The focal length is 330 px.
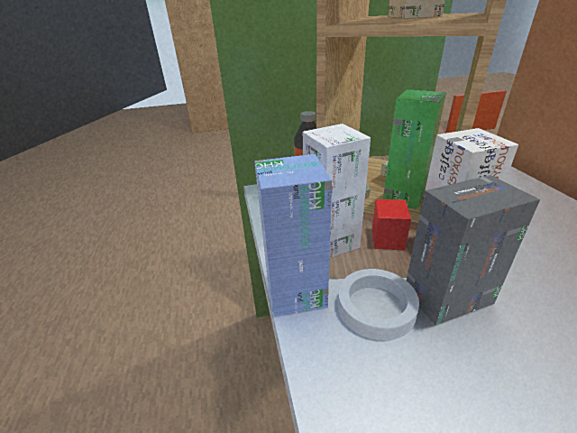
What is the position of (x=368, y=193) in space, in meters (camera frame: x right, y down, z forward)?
(0.161, -0.047, 0.662)

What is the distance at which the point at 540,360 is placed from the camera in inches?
14.70

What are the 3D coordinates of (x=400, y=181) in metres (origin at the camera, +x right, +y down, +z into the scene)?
(0.209, -0.065, 0.610)

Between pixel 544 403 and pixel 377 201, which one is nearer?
pixel 544 403

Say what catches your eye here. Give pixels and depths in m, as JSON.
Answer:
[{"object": "box", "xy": [467, 244], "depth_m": 0.350}]

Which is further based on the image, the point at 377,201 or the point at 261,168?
the point at 377,201

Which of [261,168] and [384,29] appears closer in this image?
[261,168]

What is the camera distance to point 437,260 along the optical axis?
38.6 centimetres

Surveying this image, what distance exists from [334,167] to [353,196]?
0.07m

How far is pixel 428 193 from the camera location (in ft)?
1.23

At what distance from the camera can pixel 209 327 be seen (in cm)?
138.6

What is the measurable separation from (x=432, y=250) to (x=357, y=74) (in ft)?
1.49

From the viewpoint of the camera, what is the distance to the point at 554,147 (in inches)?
27.79

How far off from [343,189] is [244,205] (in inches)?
26.49

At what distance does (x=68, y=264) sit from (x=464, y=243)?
2002 millimetres

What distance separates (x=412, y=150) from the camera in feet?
1.87

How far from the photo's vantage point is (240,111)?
94.0cm

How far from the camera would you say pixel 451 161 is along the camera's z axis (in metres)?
0.44
